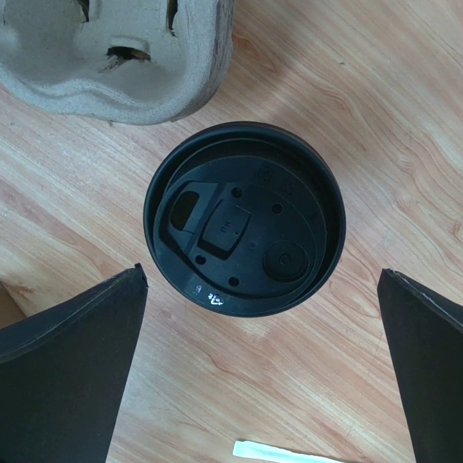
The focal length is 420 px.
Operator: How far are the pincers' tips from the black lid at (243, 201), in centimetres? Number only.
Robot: 3.3
